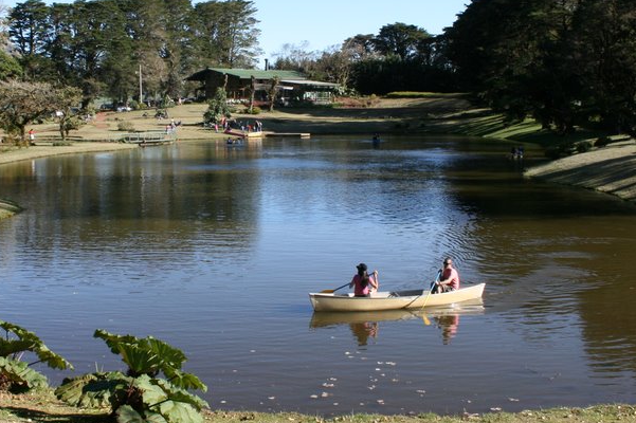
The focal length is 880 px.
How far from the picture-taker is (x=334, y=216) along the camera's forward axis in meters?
38.2

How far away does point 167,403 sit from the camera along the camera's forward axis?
36.5 feet

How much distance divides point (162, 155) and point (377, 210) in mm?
39449

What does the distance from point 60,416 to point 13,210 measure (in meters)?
28.7

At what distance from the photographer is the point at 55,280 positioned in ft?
80.0

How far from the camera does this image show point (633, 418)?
43.8ft

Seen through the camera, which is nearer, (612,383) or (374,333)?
(612,383)

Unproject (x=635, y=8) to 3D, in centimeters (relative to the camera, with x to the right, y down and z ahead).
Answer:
(2154, -1383, 6153)

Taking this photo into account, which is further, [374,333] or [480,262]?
[480,262]

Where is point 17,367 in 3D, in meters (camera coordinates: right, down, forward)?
(-4.35, 2.26, 12.57)

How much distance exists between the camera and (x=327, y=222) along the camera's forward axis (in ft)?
119

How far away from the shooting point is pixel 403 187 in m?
49.7

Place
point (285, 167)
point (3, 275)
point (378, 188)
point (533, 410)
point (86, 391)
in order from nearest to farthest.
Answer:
point (86, 391) < point (533, 410) < point (3, 275) < point (378, 188) < point (285, 167)

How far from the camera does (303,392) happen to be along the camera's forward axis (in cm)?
1520

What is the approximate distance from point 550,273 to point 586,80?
4485 centimetres

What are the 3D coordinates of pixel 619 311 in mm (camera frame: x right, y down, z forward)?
(7087, 2347, 21566)

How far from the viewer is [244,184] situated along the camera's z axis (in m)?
51.3

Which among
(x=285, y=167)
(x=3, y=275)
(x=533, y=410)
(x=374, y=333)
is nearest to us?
(x=533, y=410)

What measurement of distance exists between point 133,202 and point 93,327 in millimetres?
23653

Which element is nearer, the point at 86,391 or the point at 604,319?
the point at 86,391

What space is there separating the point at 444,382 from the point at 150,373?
20.1 ft

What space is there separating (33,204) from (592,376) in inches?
1232

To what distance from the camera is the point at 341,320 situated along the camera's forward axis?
802 inches
